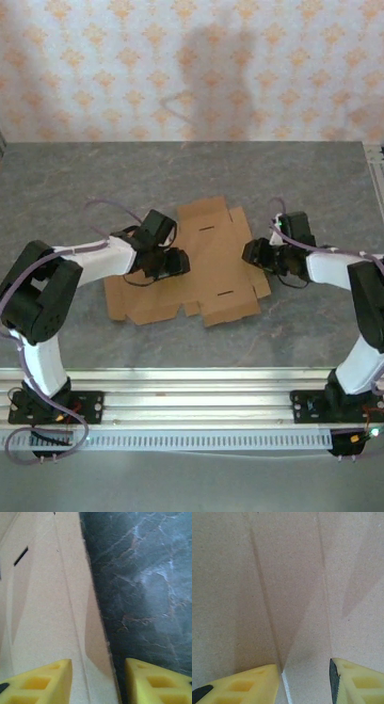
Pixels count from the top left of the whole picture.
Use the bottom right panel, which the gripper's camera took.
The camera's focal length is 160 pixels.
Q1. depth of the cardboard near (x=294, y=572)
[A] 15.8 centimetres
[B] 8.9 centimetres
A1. B

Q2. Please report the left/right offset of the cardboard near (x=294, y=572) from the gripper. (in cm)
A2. 0.5 centimetres to the left

